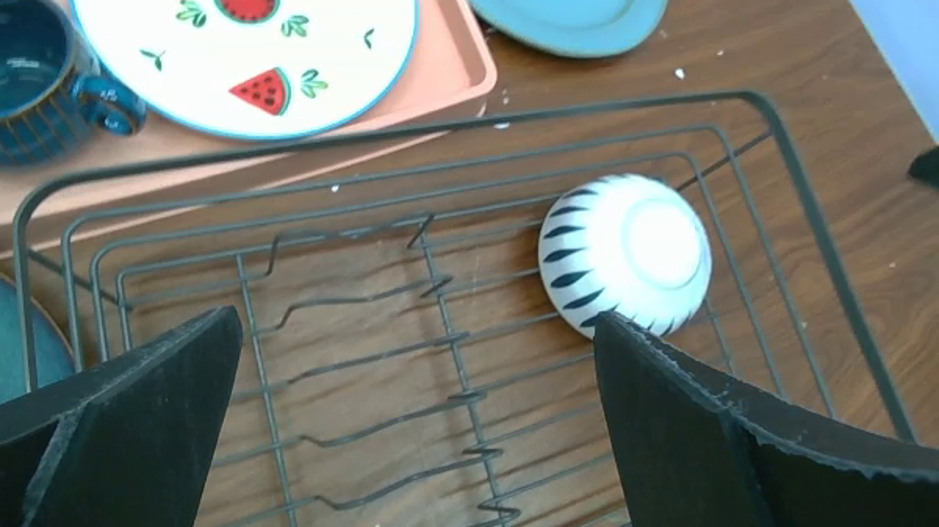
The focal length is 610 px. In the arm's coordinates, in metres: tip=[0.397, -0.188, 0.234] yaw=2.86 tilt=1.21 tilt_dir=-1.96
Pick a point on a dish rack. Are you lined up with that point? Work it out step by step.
Dish rack: pixel (415, 440)
Going straight down, the gripper lands at: (318, 392)
Offset right in the image ≈ 0.057 m
Offset up in the image ≈ -0.025 m
Image right, in the arm's axes = (cos(yaw), sin(yaw)) = (cos(2.86), sin(2.86)) = (-0.961, 0.278)
Image up, in the arm's axes = (-sin(yaw), cos(yaw)) = (-0.278, -0.961)
Move = offset right × image right + offset up × image up = 0.057 × (-0.961, 0.278) + (-0.025) × (-0.278, -0.961) = (-0.048, 0.040) m
Goal = tip + move = (0.397, -0.188) + (-0.048, 0.040) = (0.349, -0.148) m
Distance to move = √((-0.048)² + 0.040²) = 0.062 m
Lined up (within 0.02 m)? 0.062 ≥ 0.02, so no
